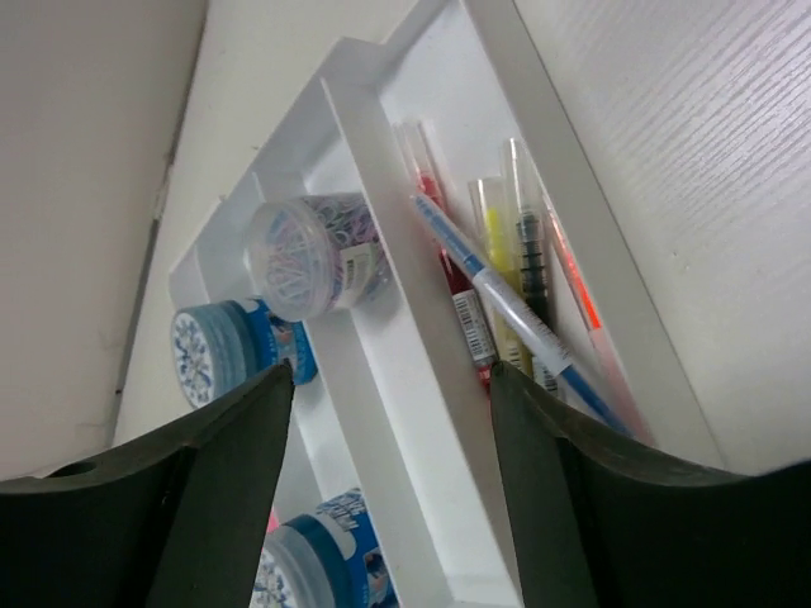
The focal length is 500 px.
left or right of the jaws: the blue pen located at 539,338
Right.
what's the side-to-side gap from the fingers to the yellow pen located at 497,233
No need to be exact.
4 centimetres right.
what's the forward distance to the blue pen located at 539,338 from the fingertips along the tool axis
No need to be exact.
3 centimetres.
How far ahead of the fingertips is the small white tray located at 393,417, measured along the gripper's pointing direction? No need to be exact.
5 centimetres.
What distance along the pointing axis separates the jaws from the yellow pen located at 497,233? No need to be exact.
7 centimetres.
